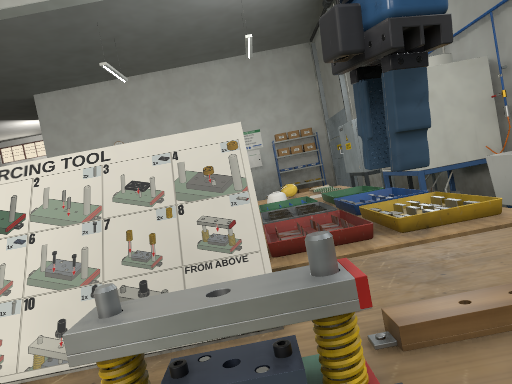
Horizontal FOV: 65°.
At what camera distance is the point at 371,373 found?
297 mm

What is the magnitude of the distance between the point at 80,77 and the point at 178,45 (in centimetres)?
286.2

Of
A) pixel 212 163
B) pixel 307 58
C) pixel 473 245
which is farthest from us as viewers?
pixel 307 58

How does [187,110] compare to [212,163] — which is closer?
[212,163]

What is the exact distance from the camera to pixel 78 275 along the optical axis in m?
0.513

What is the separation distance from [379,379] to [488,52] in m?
3.935

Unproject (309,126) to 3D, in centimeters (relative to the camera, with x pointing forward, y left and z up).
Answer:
(1107.4, -146.5, 179.3)

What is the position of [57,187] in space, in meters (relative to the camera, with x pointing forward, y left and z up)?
(0.575, 0.282, 0.006)

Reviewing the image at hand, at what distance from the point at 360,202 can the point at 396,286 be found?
96.3 cm

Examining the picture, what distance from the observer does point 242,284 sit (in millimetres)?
298

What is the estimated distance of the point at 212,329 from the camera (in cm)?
26.1

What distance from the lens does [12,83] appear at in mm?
9699

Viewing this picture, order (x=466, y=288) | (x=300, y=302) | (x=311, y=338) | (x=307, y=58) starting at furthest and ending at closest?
(x=307, y=58), (x=466, y=288), (x=311, y=338), (x=300, y=302)

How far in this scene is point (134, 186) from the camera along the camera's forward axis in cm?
56.8

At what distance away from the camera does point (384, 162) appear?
1.128 ft

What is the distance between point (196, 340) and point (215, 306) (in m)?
0.025

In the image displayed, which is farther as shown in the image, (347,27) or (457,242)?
(457,242)

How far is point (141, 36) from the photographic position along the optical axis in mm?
8339

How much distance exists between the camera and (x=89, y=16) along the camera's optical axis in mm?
7012

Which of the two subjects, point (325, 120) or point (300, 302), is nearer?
point (300, 302)

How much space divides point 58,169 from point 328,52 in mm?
448

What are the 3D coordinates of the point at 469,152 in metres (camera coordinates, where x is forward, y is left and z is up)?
(3.455, -1.824, 0.337)

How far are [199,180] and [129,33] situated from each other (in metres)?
8.495
